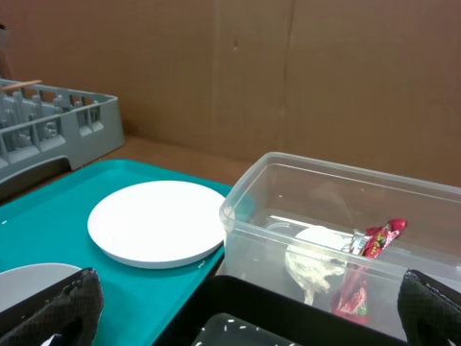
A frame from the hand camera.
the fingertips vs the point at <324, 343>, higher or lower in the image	higher
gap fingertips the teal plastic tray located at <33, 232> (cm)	40.3
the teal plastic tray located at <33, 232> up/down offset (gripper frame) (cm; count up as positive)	-16.0
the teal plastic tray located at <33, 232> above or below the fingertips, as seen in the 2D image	above
